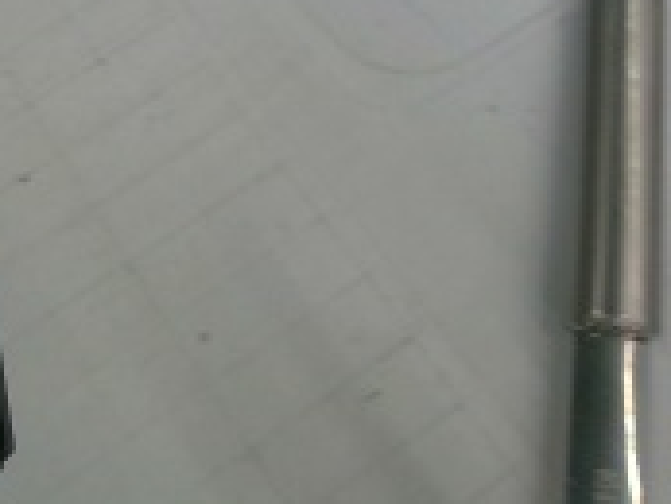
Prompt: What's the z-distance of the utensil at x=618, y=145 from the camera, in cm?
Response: 21.3

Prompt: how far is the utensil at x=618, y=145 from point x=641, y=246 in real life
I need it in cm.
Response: 2.7

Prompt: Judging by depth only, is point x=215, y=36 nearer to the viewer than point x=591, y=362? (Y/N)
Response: N

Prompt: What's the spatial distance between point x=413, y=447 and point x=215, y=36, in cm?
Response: 12.6

